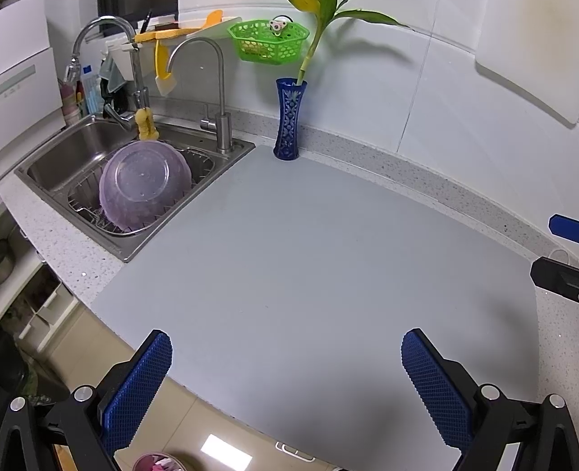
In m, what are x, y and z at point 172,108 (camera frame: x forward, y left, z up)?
(0.721, 0.348, 0.387)

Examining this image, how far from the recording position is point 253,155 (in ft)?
1.97

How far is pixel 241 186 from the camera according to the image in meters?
0.52

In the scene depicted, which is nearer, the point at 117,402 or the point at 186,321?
the point at 117,402

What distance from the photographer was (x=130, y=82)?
2.330 ft

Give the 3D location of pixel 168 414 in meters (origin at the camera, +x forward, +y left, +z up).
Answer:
(0.863, 0.487, -0.707)

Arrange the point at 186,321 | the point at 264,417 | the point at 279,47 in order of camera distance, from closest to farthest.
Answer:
the point at 264,417
the point at 186,321
the point at 279,47

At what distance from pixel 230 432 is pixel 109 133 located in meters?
1.20

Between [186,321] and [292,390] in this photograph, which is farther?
[186,321]

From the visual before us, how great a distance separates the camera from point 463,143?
45.1 cm

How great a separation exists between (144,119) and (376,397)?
69.5cm

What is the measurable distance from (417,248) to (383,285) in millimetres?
115

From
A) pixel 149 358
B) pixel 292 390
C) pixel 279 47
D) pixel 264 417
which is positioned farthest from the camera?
pixel 279 47

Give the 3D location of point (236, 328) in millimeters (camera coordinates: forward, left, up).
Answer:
(328, 66, -116)

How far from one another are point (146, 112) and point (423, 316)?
2.267ft

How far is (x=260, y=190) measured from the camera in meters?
0.52

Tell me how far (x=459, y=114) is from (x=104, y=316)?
0.68m

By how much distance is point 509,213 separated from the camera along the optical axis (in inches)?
18.40

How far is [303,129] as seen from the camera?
1.963ft

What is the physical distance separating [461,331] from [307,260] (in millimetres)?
265

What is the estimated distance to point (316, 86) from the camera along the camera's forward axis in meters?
0.52

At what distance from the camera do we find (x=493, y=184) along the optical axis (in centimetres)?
46.3

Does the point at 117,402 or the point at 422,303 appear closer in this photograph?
the point at 117,402
